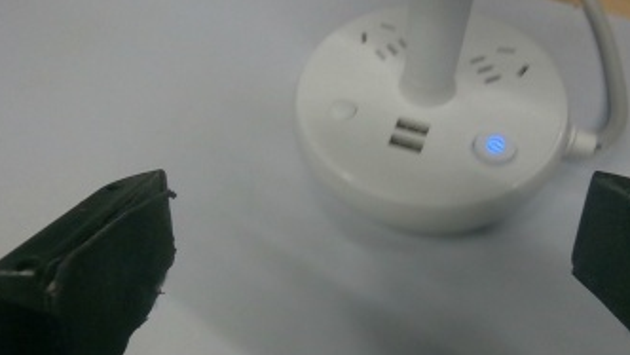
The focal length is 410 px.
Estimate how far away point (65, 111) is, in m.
0.233
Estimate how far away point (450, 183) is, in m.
0.155
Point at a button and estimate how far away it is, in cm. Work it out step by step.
Position in the image: (494, 147)
Edges: (473, 149), (517, 149)
Apparent span = 517 - 473 = 44 px
True span ≈ 1.6 cm
Depth = focal length × true span / apparent span = 410 × 1.6 / 44 = 14.9 cm
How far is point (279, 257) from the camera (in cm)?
17.6
